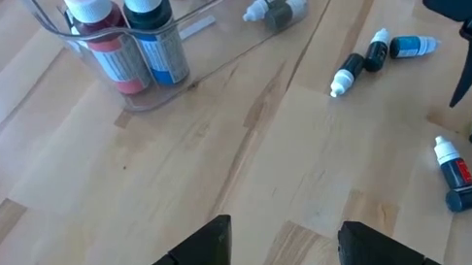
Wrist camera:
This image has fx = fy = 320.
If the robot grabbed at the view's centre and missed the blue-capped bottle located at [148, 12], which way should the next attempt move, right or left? left
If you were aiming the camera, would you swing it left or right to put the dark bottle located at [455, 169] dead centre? right
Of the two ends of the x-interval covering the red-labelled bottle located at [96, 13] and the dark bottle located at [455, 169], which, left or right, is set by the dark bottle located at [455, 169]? right
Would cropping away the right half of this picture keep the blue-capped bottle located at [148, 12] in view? yes
